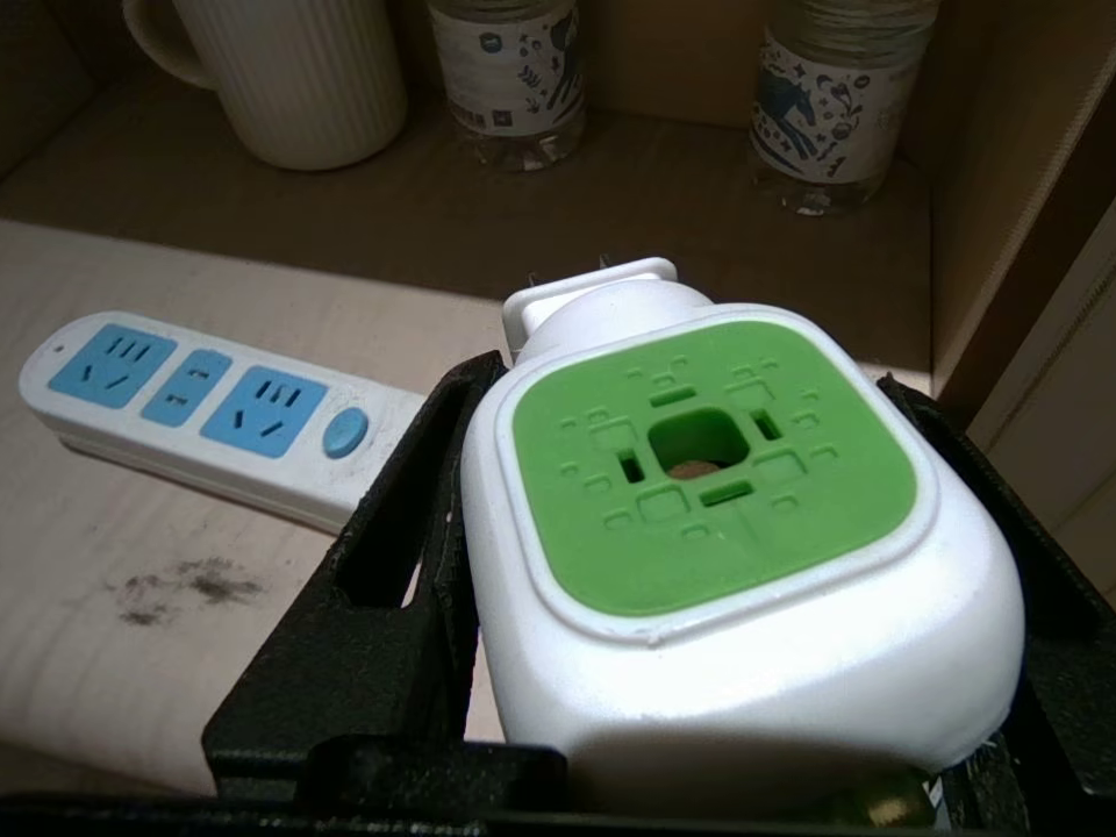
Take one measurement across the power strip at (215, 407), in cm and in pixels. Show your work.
Actual size ≈ 5.5 cm
Edges: (193, 486), (233, 344)
Size in pixels = √((233 − 193)² + (486 − 344)²) = 148 px
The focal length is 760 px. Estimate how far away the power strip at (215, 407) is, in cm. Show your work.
Depth = focal length × actual size ÷ size in pixels = 760 × 5.5 ÷ 148 = 28.2 cm
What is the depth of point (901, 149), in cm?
38.4
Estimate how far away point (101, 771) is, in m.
0.25
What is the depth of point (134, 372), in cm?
28.2
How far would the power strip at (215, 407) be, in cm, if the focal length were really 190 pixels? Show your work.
Depth = focal length × actual size ÷ size in pixels = 190 × 5.5 ÷ 148 = 7.1 cm
